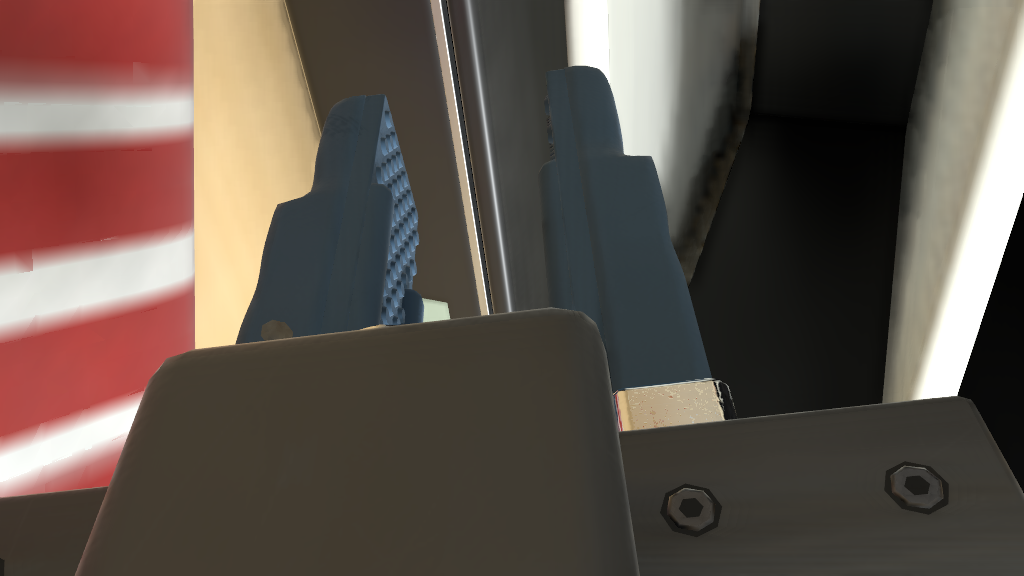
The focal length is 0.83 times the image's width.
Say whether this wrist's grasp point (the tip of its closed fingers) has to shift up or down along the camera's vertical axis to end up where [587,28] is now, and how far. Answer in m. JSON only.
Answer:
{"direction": "up", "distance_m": 0.039}

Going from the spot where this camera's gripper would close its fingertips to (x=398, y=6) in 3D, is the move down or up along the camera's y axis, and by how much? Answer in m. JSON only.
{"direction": "up", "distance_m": 0.044}

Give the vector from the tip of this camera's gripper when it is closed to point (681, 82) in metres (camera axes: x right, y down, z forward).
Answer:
(0.077, -0.060, 0.198)

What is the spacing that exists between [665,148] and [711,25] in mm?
90

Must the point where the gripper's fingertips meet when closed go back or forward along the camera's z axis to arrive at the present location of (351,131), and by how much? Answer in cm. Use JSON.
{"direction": "back", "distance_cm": 1.8}

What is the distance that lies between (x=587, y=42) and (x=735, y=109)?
327mm

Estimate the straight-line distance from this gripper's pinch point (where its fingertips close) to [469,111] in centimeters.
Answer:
7.1

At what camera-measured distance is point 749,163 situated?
489mm

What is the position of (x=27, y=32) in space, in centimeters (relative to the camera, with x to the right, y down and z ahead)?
(-8.6, -4.5, 15.0)

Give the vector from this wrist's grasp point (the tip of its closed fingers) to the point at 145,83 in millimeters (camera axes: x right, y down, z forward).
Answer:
(-69, -16, 18)

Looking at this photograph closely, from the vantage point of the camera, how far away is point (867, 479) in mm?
68

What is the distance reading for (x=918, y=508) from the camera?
0.216ft

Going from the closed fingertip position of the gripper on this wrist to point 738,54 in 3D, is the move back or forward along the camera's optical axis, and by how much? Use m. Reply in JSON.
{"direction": "forward", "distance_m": 0.340}

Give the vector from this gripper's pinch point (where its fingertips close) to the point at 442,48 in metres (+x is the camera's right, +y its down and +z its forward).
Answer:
(-0.011, -0.034, 0.057)

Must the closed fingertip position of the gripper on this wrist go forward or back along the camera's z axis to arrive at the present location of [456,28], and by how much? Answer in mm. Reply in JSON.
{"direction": "forward", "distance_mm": 54}

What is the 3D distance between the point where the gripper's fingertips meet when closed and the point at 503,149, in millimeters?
81

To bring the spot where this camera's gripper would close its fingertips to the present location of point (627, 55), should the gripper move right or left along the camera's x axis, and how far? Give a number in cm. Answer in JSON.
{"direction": "right", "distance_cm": 4.3}

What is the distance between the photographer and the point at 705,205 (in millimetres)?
450

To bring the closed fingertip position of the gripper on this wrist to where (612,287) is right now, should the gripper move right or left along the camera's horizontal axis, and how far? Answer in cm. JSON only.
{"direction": "right", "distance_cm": 1.8}

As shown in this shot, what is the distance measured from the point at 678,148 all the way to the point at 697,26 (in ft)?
0.17
